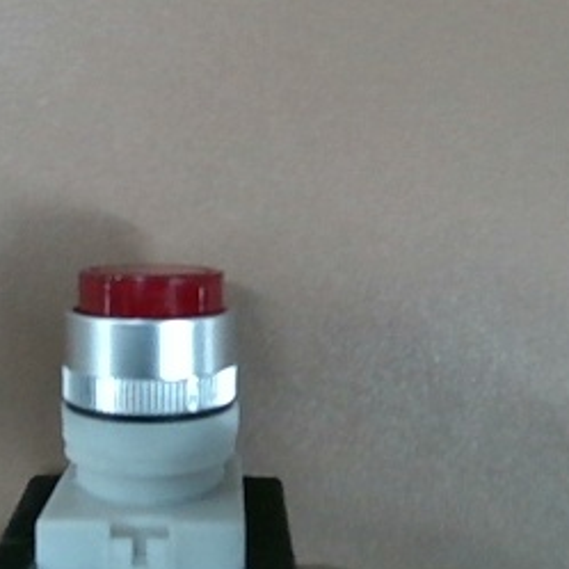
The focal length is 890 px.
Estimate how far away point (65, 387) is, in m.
0.139
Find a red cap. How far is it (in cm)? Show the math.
Position in the image: (133, 291)
Opposite edges: (78, 292), (222, 292)
Size in pixels = 222 - 78 = 144 px
True size ~ 2.3 cm
Distance = focal length * true size / size in pixels = 890 * 2.3 / 144 = 14.2 cm
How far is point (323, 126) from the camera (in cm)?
16.9
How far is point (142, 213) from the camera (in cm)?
16.5
